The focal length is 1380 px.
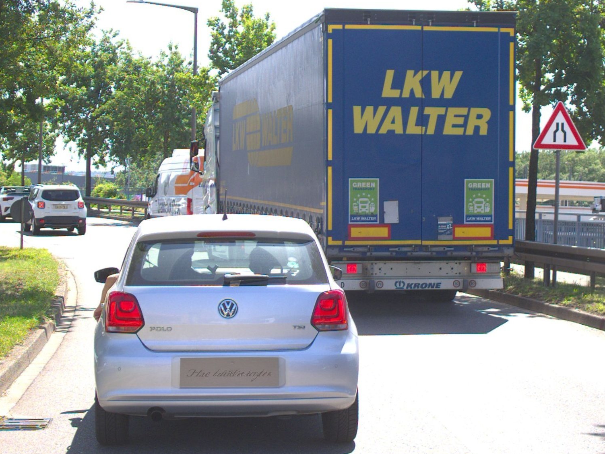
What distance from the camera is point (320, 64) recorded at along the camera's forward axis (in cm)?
1825

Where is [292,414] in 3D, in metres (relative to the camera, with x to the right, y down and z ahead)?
(-0.06, 1.09, 8.08)

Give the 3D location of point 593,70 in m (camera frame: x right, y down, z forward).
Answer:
(4.51, -2.41, 21.45)

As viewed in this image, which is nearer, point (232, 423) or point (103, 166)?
point (232, 423)

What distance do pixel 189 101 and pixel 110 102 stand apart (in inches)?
467

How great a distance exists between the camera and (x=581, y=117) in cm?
2391

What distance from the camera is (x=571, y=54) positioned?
23975mm

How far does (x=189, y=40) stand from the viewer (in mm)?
59912

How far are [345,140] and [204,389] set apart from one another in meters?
9.79

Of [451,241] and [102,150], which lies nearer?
[451,241]

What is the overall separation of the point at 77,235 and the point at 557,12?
83.9 ft

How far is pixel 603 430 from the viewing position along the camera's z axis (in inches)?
371

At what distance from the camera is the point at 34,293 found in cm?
1991

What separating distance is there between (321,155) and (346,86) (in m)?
1.73

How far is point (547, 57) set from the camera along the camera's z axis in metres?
21.3

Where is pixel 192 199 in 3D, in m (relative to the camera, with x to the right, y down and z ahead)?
(-3.22, -0.81, 40.23)

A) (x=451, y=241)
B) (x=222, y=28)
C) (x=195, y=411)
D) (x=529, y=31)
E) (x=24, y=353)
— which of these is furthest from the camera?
(x=222, y=28)

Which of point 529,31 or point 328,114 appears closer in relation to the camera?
point 328,114

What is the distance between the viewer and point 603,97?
21.5 metres

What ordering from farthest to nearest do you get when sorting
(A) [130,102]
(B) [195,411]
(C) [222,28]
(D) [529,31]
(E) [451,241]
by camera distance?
1. (A) [130,102]
2. (C) [222,28]
3. (D) [529,31]
4. (E) [451,241]
5. (B) [195,411]

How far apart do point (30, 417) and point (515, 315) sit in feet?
33.2

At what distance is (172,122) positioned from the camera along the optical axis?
57150mm

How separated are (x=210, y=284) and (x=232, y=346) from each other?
150cm
